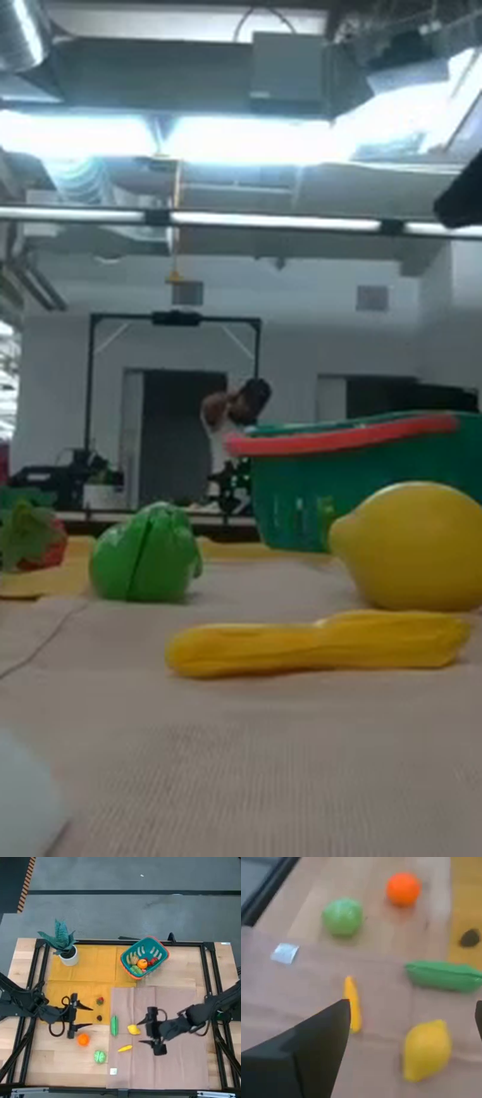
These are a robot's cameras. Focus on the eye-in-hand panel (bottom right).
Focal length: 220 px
**Question:** Can you tell how far the lemon at (427, 1049) is from the camera?
**Answer:** ~190 mm.

**Question:** How far must the arm move sideways so the gripper is aligned with the lemon at (427, 1049)?
**Answer:** Right 19 mm.

